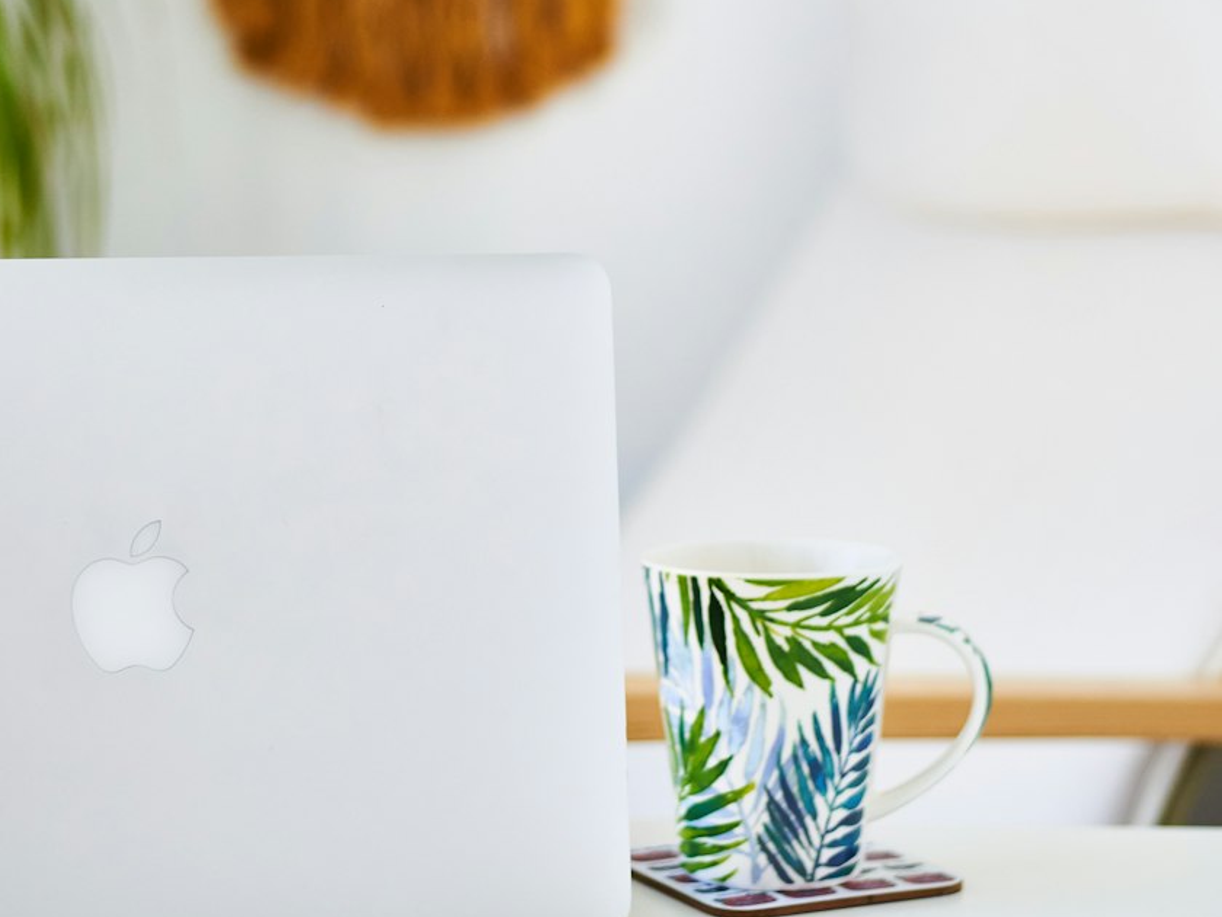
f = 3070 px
<question>Measure the width of the ceramic mug @ 784,702 from the image. (Unit: m) A rough figure will do. Digits only.</question>
<answer>0.10</answer>
<question>how far between the ceramic mug @ 784,702 and the mug handle @ 971,724
(Unit: m) A rough figure will do. Digits only.</question>
<answer>0.09</answer>
<question>camera to the ceramic mug @ 784,702 distance pls
(Unit: m) A rough figure will do. Digits only.</question>
<answer>0.96</answer>
<question>Q: distance between the patterned coaster @ 797,900 and the mug rim @ 774,559 (m)? A rough figure will do. Digits only.</question>
<answer>0.12</answer>
<question>What's the depth of the patterned coaster @ 797,900 in this frame (m)? A rough figure will do. Digits only.</question>
<answer>0.96</answer>
